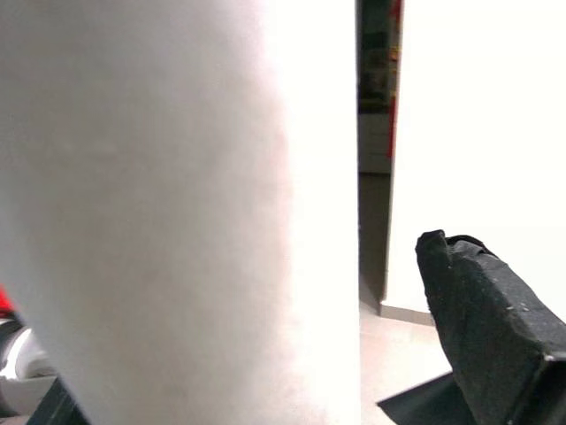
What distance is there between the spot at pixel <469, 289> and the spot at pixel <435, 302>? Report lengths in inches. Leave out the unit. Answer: 0.5
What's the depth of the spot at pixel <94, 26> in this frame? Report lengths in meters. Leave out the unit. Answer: 0.037
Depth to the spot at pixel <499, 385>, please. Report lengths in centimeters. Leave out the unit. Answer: 6.2
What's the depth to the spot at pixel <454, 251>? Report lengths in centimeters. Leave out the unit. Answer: 8.4
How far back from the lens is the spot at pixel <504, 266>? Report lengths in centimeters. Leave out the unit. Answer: 7.6
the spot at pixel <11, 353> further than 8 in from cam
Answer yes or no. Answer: yes
